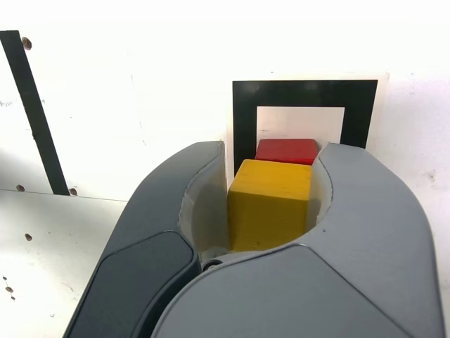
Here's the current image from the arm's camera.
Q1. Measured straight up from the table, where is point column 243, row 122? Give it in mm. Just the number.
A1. 0

